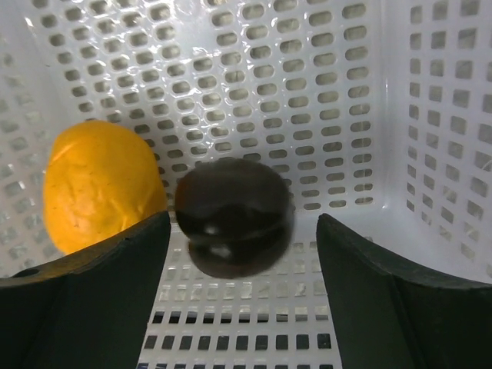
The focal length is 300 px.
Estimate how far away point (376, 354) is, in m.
0.077
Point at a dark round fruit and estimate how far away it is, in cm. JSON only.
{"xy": [233, 207], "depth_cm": 13.4}
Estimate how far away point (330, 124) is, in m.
0.168
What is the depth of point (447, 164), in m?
0.129
